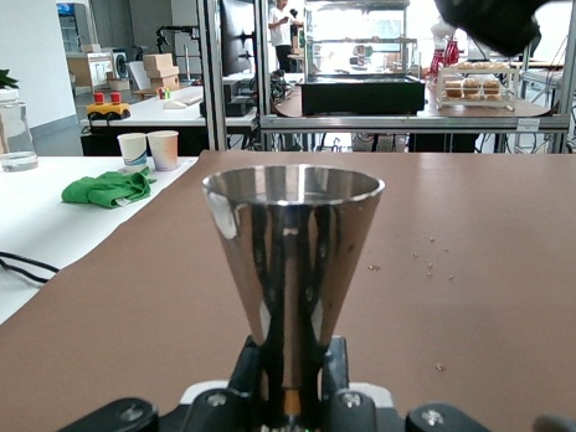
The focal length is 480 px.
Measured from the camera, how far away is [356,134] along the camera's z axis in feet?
6.378

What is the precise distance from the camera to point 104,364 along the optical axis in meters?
0.484

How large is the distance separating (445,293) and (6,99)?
114.7 centimetres

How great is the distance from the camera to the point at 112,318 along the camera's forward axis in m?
0.561

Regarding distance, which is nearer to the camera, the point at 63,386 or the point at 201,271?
the point at 63,386

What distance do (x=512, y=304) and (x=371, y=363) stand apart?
0.202m

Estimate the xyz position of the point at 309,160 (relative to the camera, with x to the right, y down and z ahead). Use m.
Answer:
(0.056, -0.139, 1.200)

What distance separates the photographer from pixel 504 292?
22.60 inches

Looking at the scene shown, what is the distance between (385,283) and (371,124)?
1.272 meters

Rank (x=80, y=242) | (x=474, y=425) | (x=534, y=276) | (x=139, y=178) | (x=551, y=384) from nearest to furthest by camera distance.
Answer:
(x=474, y=425) < (x=551, y=384) < (x=534, y=276) < (x=80, y=242) < (x=139, y=178)

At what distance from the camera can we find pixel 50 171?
1220mm

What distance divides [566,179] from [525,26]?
88.8 centimetres

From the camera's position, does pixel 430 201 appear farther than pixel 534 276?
Yes

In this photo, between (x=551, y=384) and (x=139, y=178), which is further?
(x=139, y=178)

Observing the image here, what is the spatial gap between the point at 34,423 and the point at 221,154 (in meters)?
0.917

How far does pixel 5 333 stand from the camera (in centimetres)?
54.6

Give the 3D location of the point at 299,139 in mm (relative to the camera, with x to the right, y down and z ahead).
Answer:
(50, -307, 1923)

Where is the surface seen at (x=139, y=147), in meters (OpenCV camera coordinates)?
(-0.362, -0.171, 1.208)

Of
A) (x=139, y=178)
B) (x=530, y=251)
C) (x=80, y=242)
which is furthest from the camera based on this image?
(x=139, y=178)

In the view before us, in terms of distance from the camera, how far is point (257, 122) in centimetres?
189.2

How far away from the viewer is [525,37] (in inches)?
9.46

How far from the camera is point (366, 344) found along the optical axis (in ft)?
1.616

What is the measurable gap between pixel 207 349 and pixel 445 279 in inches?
12.10
